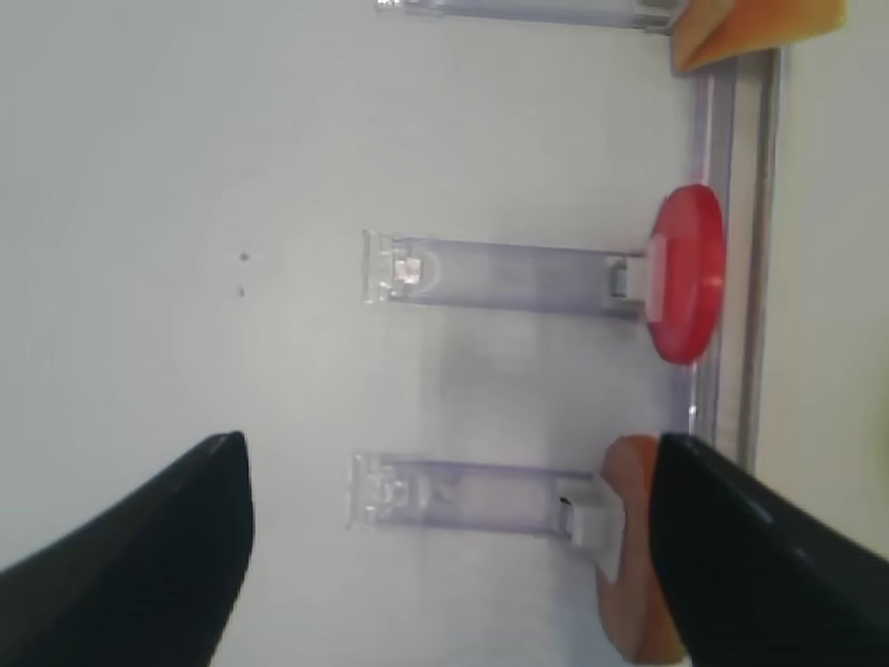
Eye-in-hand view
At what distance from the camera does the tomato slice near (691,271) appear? Along the camera's viewing axis, the tomato slice near (691,271) is 29.3cm out.
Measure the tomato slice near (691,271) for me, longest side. Judging from the image, the tomato slice near (691,271) is about 8.0cm long.
